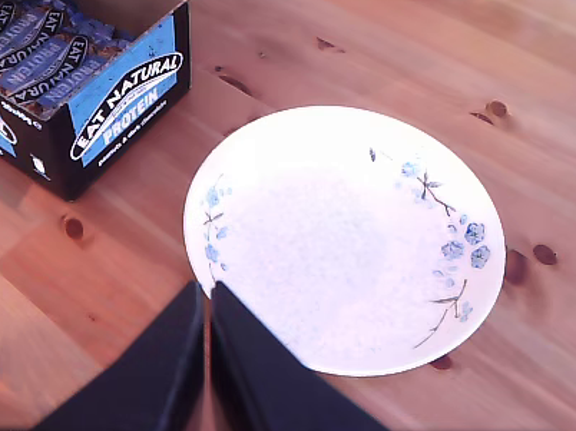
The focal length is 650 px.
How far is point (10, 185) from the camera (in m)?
0.471
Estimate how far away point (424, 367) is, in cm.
38.3
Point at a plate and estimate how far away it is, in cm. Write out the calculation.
Position in the image: (350, 229)
Edge pixels: (220, 144), (476, 328)
Apparent size = √((476 - 220)² + (328 - 144)²) = 315 px
Physical size ≈ 19.1 cm
Depth = focal length · physical size / apparent size = 650 · 19.1 / 315 = 39.4 cm
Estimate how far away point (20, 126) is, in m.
0.414
